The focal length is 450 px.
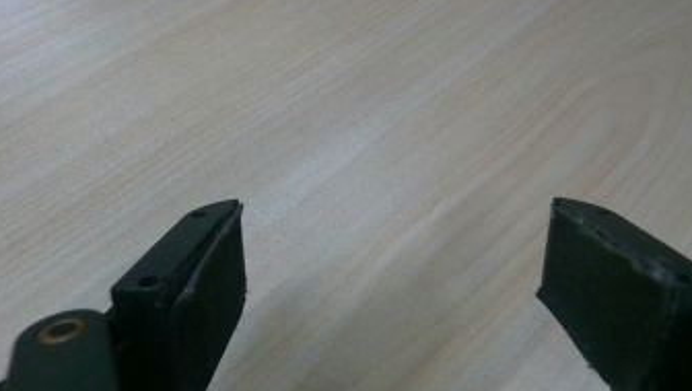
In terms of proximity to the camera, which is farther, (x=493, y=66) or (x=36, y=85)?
(x=493, y=66)

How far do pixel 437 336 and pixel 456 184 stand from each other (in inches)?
1.92

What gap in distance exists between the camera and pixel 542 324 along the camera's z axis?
0.127 m

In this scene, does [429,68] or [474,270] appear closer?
[474,270]

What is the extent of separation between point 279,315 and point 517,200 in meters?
0.083

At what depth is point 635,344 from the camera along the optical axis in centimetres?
6.7

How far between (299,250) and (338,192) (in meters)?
0.022

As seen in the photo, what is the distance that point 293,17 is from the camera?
0.169m

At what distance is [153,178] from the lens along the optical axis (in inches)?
5.38

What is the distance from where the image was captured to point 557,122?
6.22 inches

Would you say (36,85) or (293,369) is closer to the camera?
(293,369)

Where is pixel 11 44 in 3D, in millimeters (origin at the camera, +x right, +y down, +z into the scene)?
(-112, -51, 153)

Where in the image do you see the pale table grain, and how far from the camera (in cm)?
[388,101], 15.6 cm

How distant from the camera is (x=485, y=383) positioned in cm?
11.9

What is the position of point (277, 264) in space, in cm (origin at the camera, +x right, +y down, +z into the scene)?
(-1.9, 2.0, 12.8)

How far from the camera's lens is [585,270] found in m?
0.078

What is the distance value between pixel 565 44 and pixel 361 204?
0.365 feet

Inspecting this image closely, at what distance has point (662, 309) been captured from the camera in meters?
0.061
